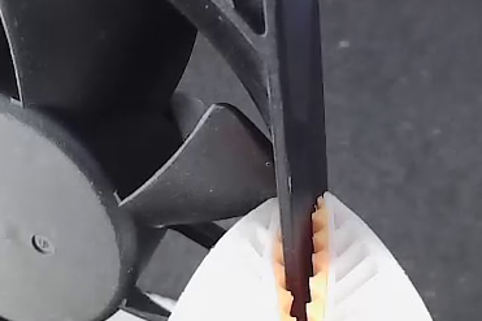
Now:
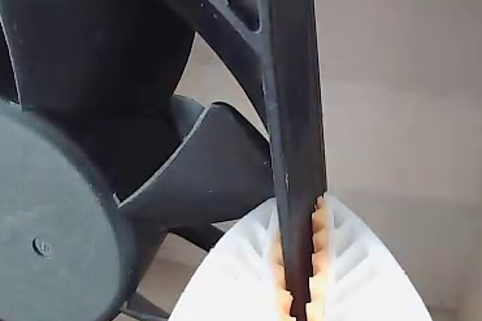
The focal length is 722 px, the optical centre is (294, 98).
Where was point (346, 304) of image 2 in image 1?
moved
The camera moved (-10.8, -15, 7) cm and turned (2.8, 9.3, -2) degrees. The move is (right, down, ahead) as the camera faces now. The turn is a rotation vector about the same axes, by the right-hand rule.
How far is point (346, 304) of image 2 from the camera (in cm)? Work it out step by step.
In image 1: it moved, so can't triangulate
Estimated depth ~ 11.5 cm
